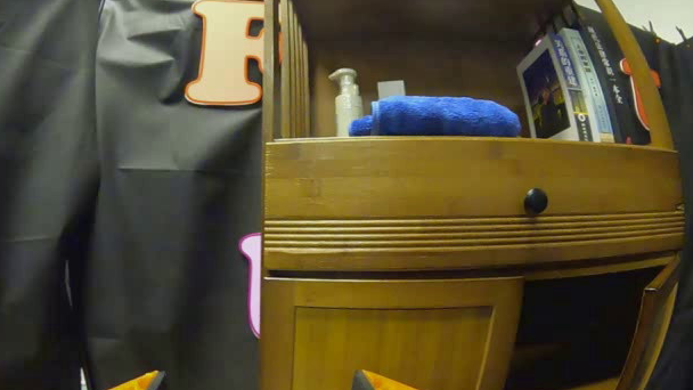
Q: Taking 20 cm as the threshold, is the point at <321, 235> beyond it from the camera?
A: yes
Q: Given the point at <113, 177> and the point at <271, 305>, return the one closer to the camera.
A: The point at <271, 305> is in front.
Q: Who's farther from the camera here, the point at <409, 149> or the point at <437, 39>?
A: The point at <437, 39>, it's more distant.
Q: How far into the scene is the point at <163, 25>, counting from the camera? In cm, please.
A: I'd estimate 73.0 cm.
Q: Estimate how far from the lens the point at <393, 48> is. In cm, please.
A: Roughly 78.3 cm from the viewpoint.
